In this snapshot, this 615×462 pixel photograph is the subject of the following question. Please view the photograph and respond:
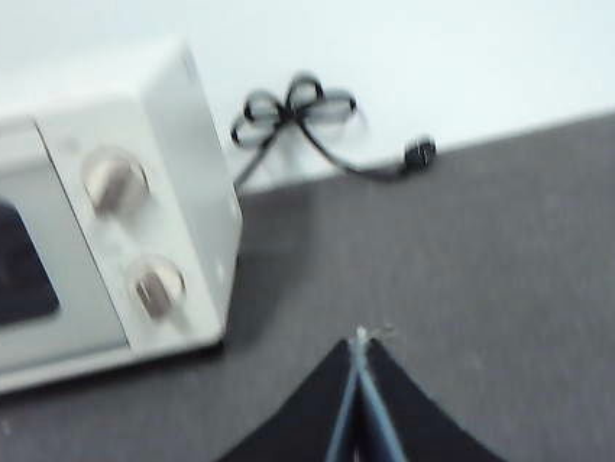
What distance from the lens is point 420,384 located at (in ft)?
1.36

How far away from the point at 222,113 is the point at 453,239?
1.110 ft

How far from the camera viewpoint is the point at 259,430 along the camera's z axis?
9.1cm

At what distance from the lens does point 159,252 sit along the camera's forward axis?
0.44 m

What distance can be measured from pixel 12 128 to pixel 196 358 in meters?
0.20

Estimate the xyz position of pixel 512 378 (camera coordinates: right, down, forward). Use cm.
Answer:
(12.8, 9.3, 40.0)

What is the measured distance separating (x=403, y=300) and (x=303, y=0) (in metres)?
0.39

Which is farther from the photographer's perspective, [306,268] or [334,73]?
[334,73]

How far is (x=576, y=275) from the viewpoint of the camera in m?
0.49

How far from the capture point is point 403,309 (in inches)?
19.62

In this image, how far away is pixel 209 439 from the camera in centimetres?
41.4

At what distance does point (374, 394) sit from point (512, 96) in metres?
0.74

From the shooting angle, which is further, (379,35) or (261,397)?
(379,35)

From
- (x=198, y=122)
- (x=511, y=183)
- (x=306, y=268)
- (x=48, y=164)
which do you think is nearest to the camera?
(x=48, y=164)

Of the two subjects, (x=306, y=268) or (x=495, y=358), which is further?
(x=306, y=268)

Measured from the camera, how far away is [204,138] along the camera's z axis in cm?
55.5

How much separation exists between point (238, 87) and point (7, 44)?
25.0 centimetres

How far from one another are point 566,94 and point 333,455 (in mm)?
782

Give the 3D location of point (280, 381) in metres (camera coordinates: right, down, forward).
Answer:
(-0.019, 0.103, 0.451)

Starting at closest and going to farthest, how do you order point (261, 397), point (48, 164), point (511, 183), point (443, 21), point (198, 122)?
point (48, 164)
point (261, 397)
point (198, 122)
point (511, 183)
point (443, 21)

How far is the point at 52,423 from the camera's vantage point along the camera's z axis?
1.530ft

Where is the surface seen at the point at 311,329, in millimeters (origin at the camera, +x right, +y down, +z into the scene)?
(3, 76, 501)

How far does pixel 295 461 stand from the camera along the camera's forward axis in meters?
0.08
